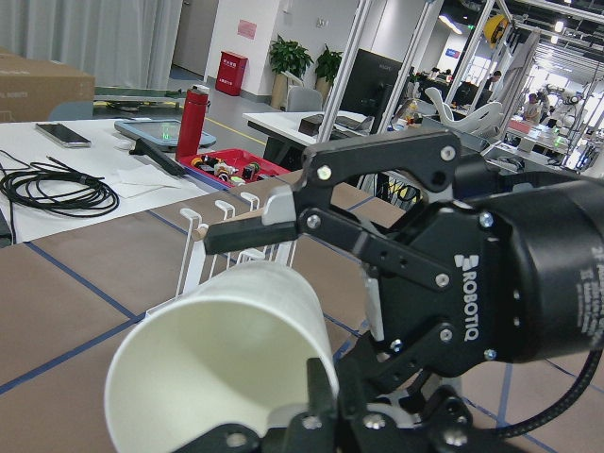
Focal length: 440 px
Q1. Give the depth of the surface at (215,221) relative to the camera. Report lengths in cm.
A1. 91.5 cm

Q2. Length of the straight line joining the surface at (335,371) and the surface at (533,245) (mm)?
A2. 89 mm

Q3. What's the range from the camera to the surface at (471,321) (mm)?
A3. 189 mm

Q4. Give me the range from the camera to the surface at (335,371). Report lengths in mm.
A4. 151 mm

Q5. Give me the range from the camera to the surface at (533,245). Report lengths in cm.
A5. 16.7 cm

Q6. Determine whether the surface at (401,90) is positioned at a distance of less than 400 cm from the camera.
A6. yes

